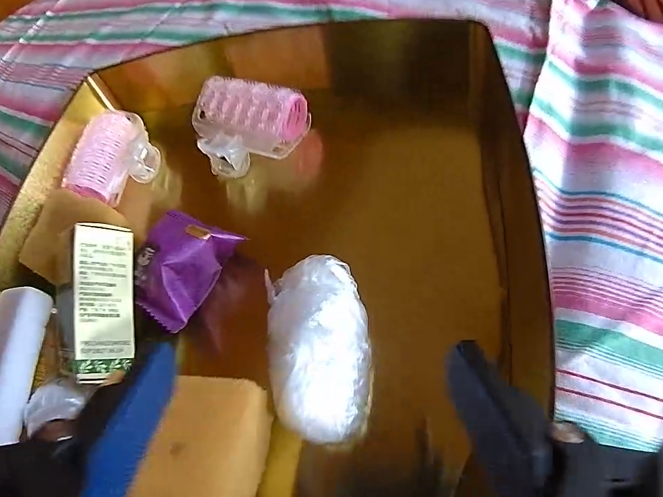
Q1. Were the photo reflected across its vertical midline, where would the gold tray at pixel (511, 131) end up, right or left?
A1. left

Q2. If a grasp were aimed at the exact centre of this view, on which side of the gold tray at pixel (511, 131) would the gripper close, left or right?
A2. left

